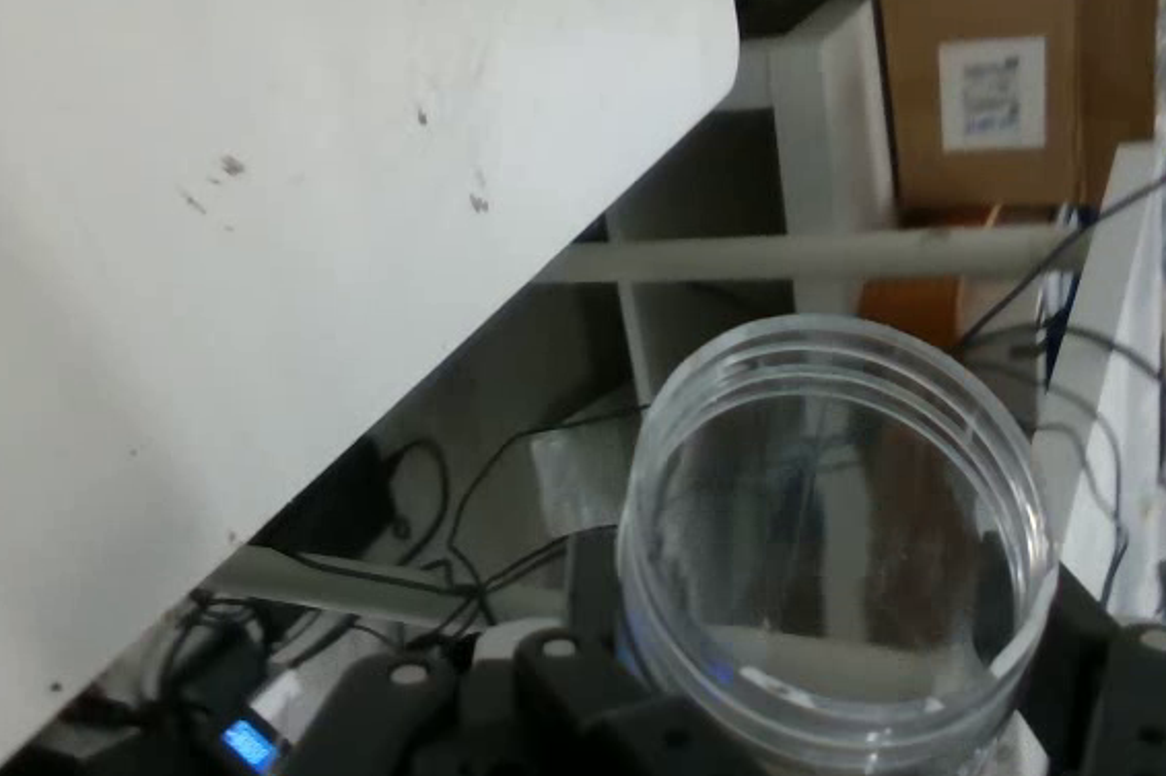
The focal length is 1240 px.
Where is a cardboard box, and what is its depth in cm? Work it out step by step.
Position in the image: (983, 83)
Edge pixels: (888, 87), (1152, 79)
Span in the image = √((1152 − 888)² + (87 − 79)²) = 264 px
Actual span ≈ 23.5 cm
Distance = focal length × actual span ÷ span in the image = 1240 × 23.5 ÷ 264 = 110.4 cm
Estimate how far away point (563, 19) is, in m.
0.544
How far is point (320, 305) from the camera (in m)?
0.423
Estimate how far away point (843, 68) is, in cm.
111.9
